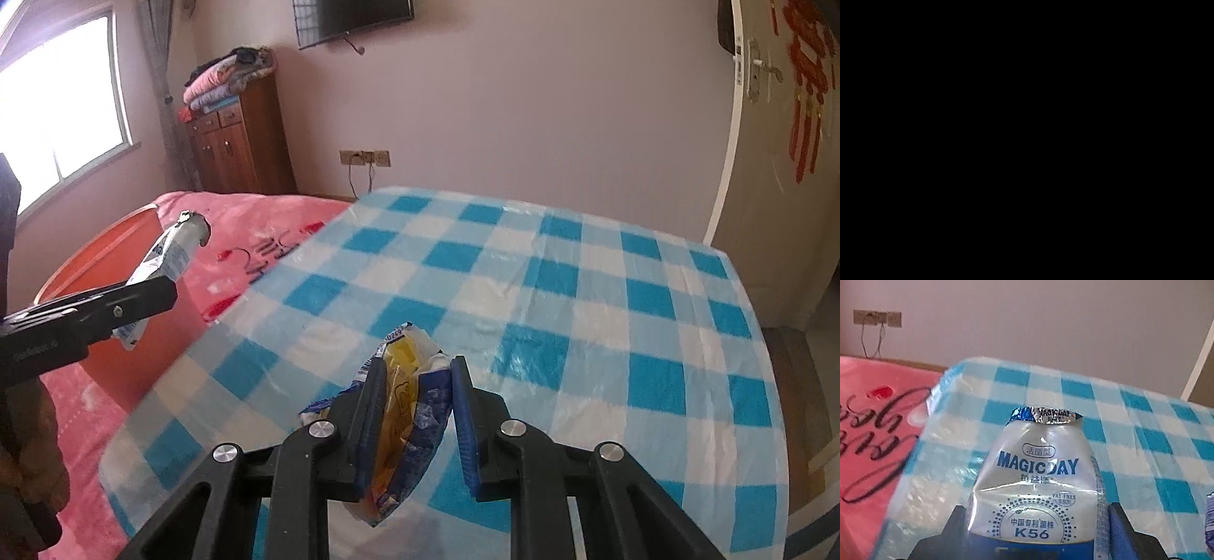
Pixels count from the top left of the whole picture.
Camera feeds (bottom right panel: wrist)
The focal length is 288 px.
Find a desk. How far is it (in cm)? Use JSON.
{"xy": [1173, 437], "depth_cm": 43.2}
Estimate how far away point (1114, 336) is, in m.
1.402
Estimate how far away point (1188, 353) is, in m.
1.418
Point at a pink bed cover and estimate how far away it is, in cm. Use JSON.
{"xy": [864, 409], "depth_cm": 49.3}
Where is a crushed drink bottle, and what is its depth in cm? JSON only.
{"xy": [1036, 521], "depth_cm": 9.9}
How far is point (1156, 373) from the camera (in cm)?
151.2
